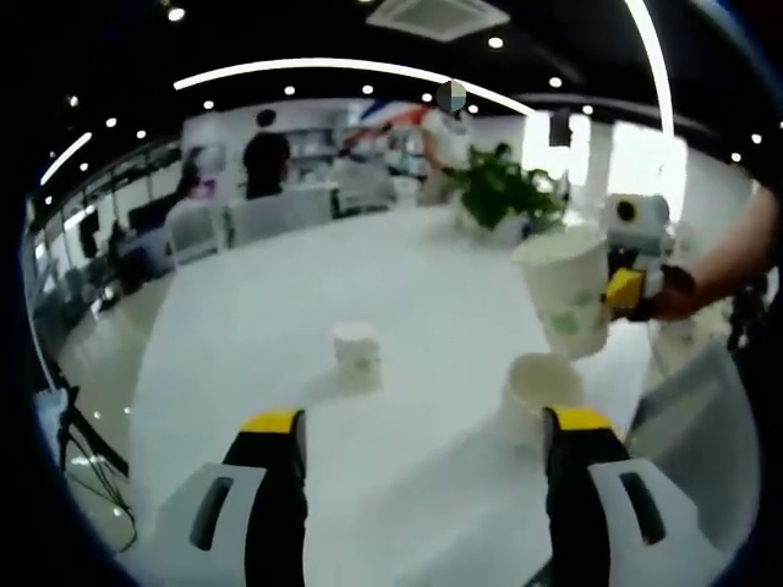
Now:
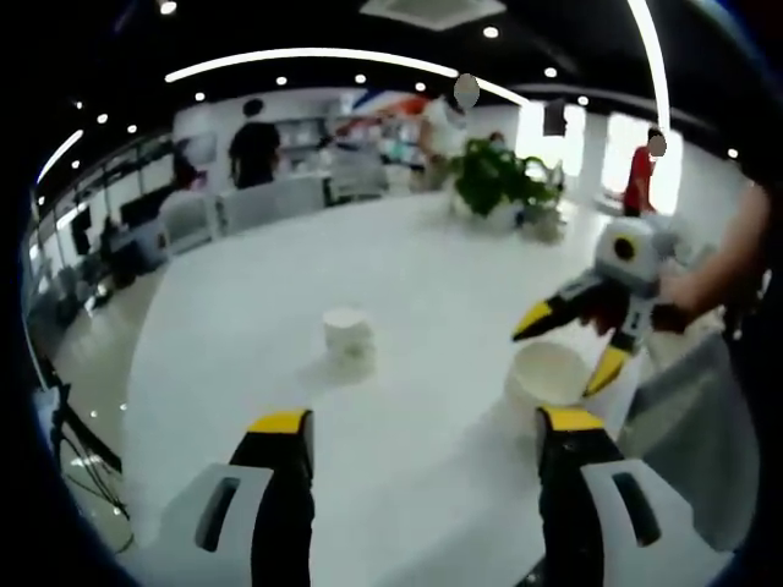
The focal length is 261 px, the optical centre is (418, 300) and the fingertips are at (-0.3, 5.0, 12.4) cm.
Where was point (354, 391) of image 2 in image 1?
[360, 403]
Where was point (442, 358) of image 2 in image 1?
[446, 371]
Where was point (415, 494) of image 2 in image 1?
[417, 501]
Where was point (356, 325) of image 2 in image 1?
[363, 339]
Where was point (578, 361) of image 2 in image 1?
[576, 370]
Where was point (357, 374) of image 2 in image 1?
[366, 387]
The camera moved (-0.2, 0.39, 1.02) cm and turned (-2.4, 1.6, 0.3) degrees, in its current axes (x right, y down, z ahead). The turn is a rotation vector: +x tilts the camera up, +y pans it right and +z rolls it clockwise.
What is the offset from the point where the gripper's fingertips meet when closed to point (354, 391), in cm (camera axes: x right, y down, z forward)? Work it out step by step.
In image 1: (360, 403)
Lens distortion: small
With the camera's turn undone = (360, 403) rotated by (2.4, -1.6, -0.3) degrees = (354, 392)
Disparity in y = 392 − 391 = 1 px, too small to triangulate
Estimated depth ≈ 29.8 cm
Right of the camera ≈ -7.9 cm
Down from the camera ≈ 11.1 cm
From the fingertips = (right, down, depth) − fingertips = (-7.9, 11.1, 29.8) − (-0.3, 5.0, 12.4) = (-7.6, 6.1, 17.4) cm
If I closed now, would that point be between the fingertips? no
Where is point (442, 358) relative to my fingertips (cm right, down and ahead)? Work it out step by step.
In image 1: (446, 371)
Lens distortion: small
With the camera's turn undone = (446, 371) rotated by (2.4, -1.6, -0.3) degrees = (439, 359)
Disparity in x = 439 − 442 = -3 px, too small to triangulate
Estimated depth ≈ 35.0 cm
Right of the camera ≈ 3.2 cm
Down from the camera ≈ 8.0 cm
From the fingertips = (right, down, depth) − fingertips = (3.2, 8.0, 35.0) − (-0.3, 5.0, 12.4) = (3.5, 3.0, 22.6) cm
If I closed now, would that point be between the fingertips? no
